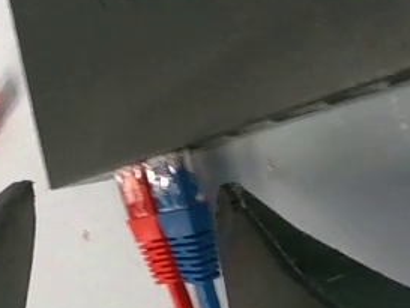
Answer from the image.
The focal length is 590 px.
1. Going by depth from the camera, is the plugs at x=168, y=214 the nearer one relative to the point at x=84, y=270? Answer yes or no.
Yes
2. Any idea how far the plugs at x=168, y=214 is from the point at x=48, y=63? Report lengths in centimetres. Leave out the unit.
6.3
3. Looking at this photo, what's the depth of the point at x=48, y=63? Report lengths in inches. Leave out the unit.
7.3
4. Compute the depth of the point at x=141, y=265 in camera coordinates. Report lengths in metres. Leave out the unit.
0.199
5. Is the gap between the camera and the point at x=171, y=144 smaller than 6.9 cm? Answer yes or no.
No
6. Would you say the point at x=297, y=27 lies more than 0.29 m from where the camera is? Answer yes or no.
No
